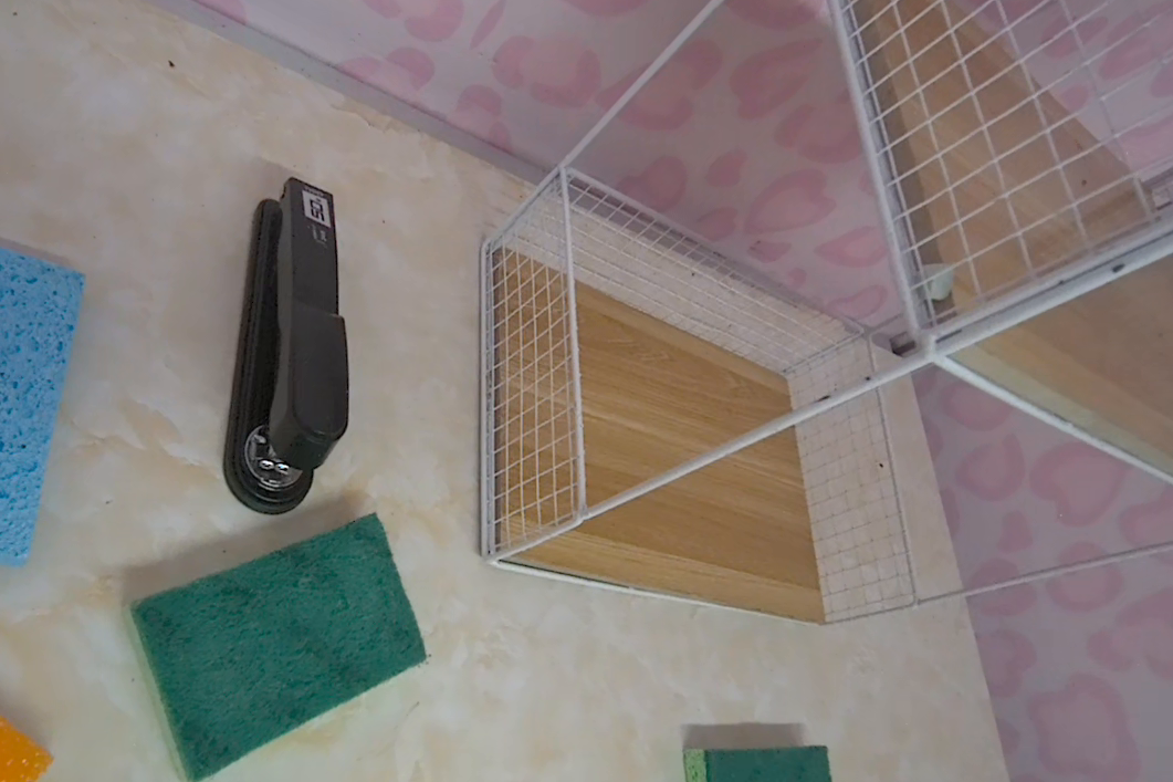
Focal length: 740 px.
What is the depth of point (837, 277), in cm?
71.2
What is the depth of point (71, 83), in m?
0.357
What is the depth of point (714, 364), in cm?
56.3
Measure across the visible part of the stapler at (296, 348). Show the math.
Physical span ≈ 15.1 cm
Endpoints: (276, 512), (316, 188)
Apparent span = sqrt((316 - 276)^2 + (512 - 188)^2) = 326 px
